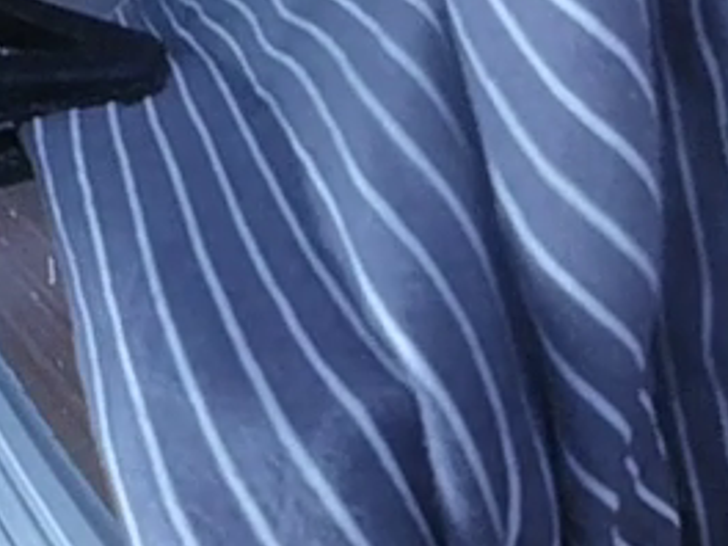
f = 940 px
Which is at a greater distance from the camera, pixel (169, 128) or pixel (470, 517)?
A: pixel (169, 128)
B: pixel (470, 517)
A
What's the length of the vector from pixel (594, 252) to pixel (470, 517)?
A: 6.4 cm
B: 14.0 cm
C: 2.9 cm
C
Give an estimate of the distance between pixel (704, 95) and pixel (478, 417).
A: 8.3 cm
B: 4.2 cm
B
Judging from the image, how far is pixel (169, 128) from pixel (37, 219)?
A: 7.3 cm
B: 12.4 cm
B
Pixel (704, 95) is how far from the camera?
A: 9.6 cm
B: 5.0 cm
A
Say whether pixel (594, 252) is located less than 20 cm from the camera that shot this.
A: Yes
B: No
A
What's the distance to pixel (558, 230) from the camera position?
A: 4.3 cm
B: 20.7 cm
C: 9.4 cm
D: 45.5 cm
C
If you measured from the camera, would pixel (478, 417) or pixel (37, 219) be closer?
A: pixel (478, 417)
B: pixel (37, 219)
A
